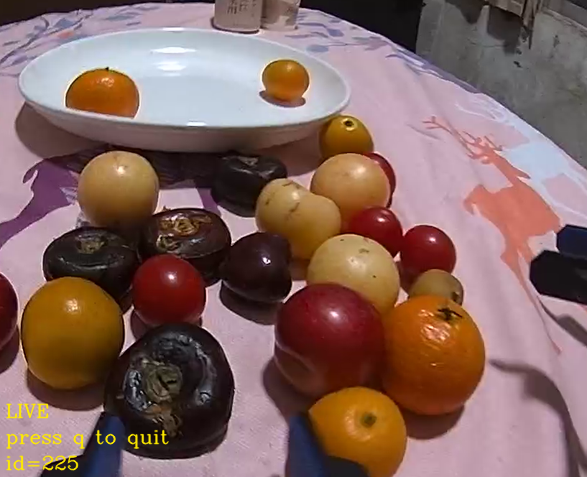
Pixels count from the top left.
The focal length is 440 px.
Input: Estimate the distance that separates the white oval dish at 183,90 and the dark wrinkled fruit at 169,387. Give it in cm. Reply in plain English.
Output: Around 29.1 cm.
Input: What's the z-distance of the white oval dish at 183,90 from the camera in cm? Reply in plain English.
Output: Close to 35.6 cm.
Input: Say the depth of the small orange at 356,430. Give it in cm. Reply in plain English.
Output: The small orange at 356,430 sits about 11.7 cm away.
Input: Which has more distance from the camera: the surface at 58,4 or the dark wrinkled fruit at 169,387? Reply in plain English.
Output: The surface at 58,4 is the farther one.
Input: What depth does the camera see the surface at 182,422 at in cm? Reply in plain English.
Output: Depth: 12.4 cm.
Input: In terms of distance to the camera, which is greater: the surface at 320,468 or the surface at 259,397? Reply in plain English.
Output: Probably the surface at 259,397.
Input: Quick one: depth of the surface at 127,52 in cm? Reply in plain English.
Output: The camera is 38.9 cm from the surface at 127,52.
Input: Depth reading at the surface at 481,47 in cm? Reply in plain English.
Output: It's 154.9 cm away.
